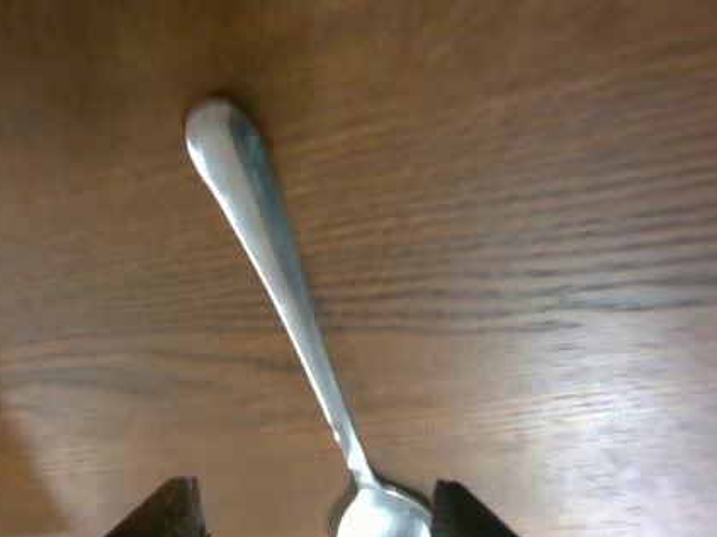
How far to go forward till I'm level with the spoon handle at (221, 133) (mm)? Close to 72mm.
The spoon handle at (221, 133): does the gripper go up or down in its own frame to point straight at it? Shift up.
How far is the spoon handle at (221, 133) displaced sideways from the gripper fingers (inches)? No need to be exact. Roughly 1in left for the spoon handle at (221, 133).
